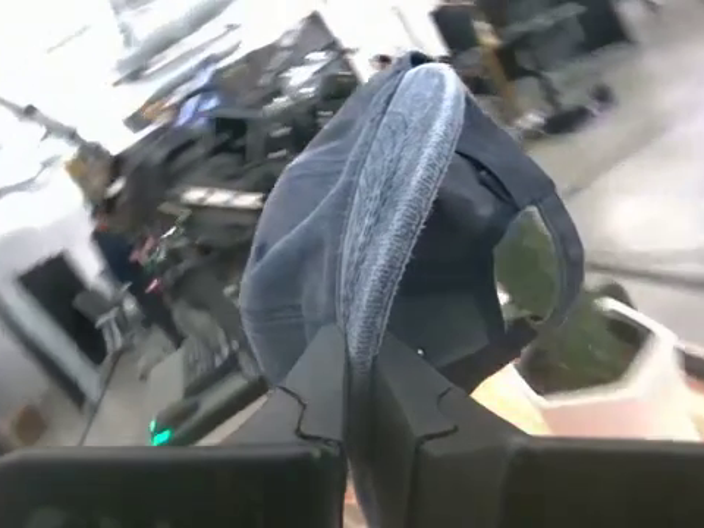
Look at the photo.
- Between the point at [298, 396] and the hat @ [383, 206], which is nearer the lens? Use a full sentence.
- For the hat @ [383, 206] versus the point at [298, 396], closer to the camera is the point at [298, 396].
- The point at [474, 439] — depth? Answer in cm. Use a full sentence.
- The z-distance from the camera to the point at [474, 439] is 6.2 cm.
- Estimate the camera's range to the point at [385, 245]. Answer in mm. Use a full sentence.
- The point at [385, 245] is at a depth of 95 mm.
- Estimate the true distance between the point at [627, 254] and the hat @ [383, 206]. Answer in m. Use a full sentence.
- The 3D distance between the point at [627, 254] and the hat @ [383, 206] comes to 2.743 m.
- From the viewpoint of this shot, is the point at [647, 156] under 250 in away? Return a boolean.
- True
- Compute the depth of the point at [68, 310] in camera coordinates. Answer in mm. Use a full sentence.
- The point at [68, 310] is at a depth of 4755 mm.
